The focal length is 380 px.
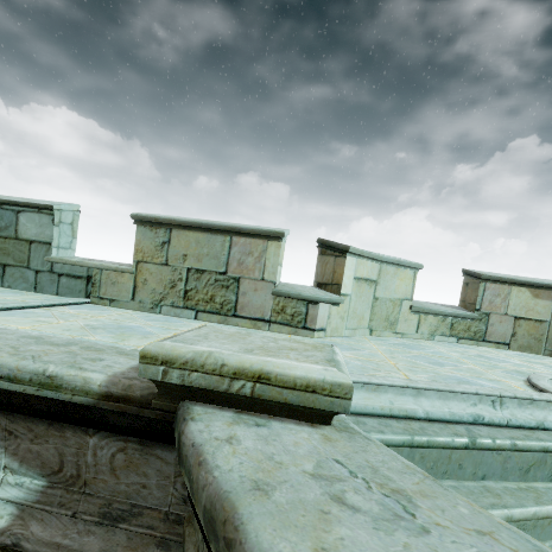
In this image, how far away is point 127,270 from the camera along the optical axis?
578 cm

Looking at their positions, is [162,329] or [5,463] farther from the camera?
[162,329]

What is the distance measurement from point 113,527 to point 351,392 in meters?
1.48

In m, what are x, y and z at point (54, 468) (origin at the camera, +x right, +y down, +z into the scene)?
(-1.25, 1.09, 1.99)

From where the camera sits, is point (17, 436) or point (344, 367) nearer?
point (344, 367)

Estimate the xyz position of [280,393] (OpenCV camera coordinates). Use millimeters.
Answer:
(20, 522, 1624)

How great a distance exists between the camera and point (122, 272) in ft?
19.0

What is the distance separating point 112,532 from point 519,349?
27.0 ft

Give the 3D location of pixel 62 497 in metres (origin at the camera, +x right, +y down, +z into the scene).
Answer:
(-1.19, 1.24, 1.95)

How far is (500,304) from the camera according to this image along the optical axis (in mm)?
7749

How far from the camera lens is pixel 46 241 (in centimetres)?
594

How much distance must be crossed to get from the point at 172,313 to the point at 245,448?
4619 millimetres

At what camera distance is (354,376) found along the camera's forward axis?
2.89 m

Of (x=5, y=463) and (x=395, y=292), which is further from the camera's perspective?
(x=395, y=292)

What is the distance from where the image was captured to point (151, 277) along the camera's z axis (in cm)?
576

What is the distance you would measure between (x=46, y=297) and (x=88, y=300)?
0.57m

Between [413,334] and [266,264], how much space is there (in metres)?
3.58

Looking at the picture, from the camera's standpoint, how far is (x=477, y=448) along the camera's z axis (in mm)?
2617

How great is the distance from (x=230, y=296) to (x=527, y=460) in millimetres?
3964

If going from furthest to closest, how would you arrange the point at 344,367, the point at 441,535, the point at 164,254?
the point at 164,254 → the point at 344,367 → the point at 441,535

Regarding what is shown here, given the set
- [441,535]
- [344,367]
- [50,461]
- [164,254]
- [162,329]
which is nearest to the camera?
[441,535]

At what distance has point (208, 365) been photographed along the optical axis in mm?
1662

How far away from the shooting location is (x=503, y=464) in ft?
8.84
